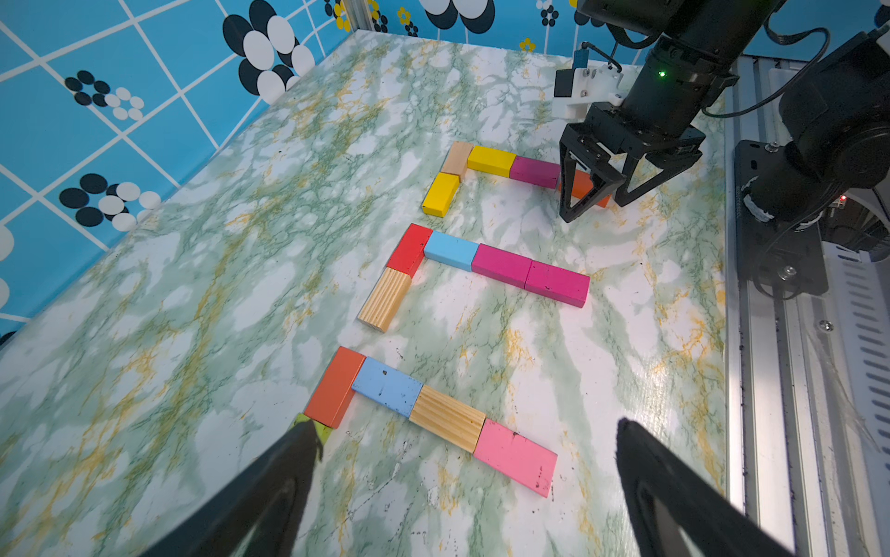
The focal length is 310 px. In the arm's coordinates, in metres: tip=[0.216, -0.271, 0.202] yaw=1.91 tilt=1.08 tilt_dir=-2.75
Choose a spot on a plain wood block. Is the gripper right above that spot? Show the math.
Plain wood block: at (440, 414)
Going straight down, the gripper lands at: (481, 472)
Gap right in the image ≈ -0.032 m
Gap up in the image ≈ 0.038 m
Image right, in the arm's axes = (cos(yaw), sin(yaw)) = (cos(1.91), sin(1.91)) = (-0.333, 0.943)
Image up, in the arm's axes = (-sin(yaw), cos(yaw)) = (-0.943, -0.333)
Move = gap right × image right + gap up × image up = -0.032 × (-0.333, 0.943) + 0.038 × (-0.943, -0.333) = (-0.025, -0.043) m
New position = tip + move = (0.216, -0.271) + (-0.025, -0.043) = (0.191, -0.314) m
Distance to move = √((-0.025)² + (-0.043)²) = 0.050 m
Lined up (within 0.02 m)? 0.050 ≥ 0.02, so no
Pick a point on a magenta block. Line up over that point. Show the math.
Magenta block: at (563, 285)
Going straight down, the gripper lands at: (481, 472)
Gap right in the image ≈ 0.089 m
Gap up in the image ≈ 0.148 m
Image right, in the arm's axes = (cos(yaw), sin(yaw)) = (cos(1.91), sin(1.91)) = (-0.333, 0.943)
Image up, in the arm's axes = (-sin(yaw), cos(yaw)) = (-0.943, -0.333)
Move = gap right × image right + gap up × image up = 0.089 × (-0.333, 0.943) + 0.148 × (-0.943, -0.333) = (-0.169, 0.035) m
New position = tip + move = (0.216, -0.271) + (-0.169, 0.035) = (0.047, -0.236) m
Distance to move = √((-0.169)² + 0.035²) = 0.173 m
Lined up to begin with (within 0.02 m)? 0.173 ≥ 0.02, so no
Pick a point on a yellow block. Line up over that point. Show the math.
Yellow block: at (446, 182)
Going straight down, the gripper lands at: (481, 472)
Gap right in the image ≈ -0.032 m
Gap up in the image ≈ 0.293 m
Image right, in the arm's axes = (cos(yaw), sin(yaw)) = (cos(1.91), sin(1.91)) = (-0.333, 0.943)
Image up, in the arm's axes = (-sin(yaw), cos(yaw)) = (-0.943, -0.333)
Move = gap right × image right + gap up × image up = -0.032 × (-0.333, 0.943) + 0.293 × (-0.943, -0.333) = (-0.266, -0.128) m
New position = tip + move = (0.216, -0.271) + (-0.266, -0.128) = (-0.050, -0.399) m
Distance to move = √((-0.266)² + (-0.128)²) = 0.295 m
Lined up to begin with (within 0.02 m)? 0.295 ≥ 0.02, so no
